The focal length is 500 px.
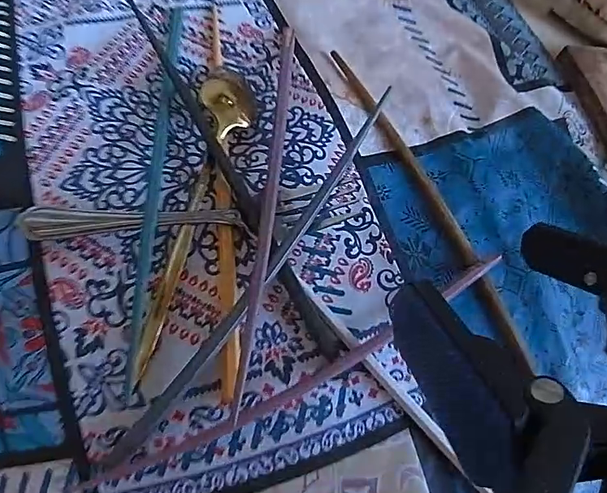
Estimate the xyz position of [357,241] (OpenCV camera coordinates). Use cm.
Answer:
(2.8, -0.2, 25.9)

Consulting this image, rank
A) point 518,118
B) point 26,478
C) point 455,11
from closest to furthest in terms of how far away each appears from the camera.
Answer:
point 26,478, point 518,118, point 455,11

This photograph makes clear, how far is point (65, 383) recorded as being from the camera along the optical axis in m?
0.192

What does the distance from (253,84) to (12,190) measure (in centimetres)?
14.9

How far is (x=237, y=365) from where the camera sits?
217mm

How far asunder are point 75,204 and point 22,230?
2.9cm

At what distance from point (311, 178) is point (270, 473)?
0.148 metres

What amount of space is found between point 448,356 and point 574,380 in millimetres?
229

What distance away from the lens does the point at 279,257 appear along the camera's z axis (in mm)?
233

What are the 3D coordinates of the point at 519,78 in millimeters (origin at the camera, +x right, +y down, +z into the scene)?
(176, -120, 353)

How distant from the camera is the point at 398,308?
0.122m

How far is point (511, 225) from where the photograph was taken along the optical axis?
291mm

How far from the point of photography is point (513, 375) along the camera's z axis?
0.287 feet

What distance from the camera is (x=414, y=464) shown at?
0.225m

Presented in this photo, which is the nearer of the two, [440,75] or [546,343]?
[546,343]

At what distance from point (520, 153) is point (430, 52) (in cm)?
9.8

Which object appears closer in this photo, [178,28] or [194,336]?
[194,336]

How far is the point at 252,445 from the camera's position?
0.208m

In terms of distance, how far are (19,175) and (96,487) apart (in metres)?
0.155

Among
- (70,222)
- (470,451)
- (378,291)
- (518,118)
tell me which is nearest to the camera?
(470,451)

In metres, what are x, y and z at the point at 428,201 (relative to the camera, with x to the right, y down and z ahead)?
(0.073, -0.023, 0.283)

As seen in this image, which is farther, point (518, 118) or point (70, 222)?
point (518, 118)

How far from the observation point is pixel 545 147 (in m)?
0.321
